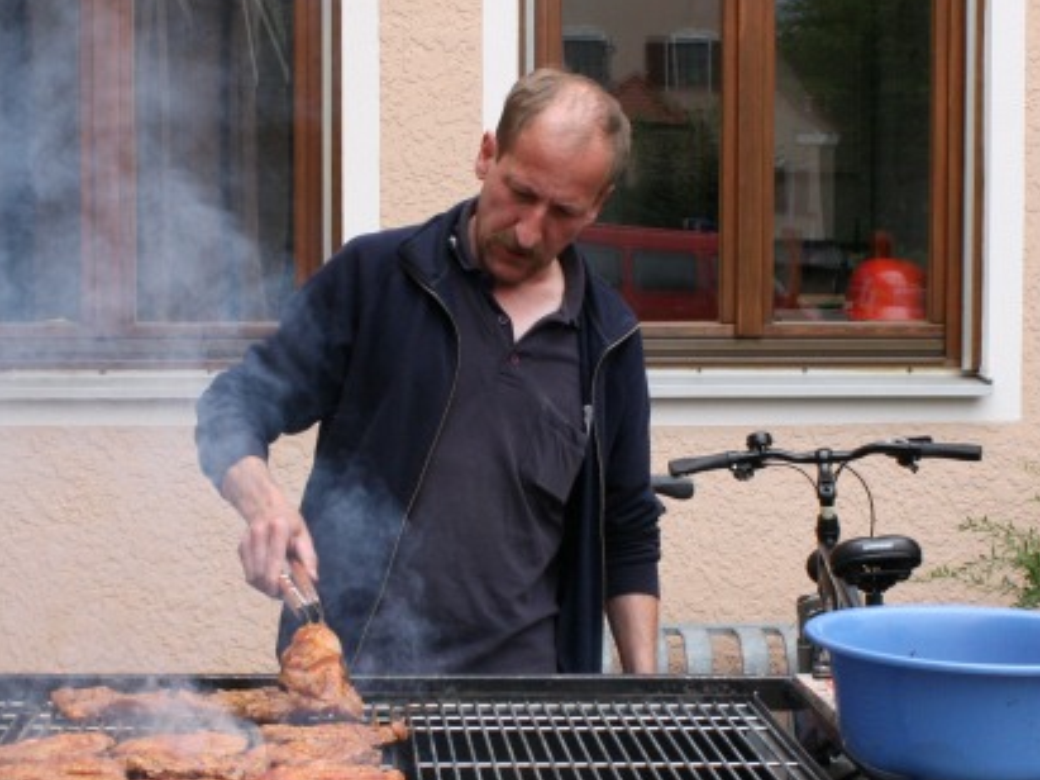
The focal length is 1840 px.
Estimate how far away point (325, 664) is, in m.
2.99
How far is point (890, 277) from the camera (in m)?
6.06
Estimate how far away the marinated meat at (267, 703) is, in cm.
303.7
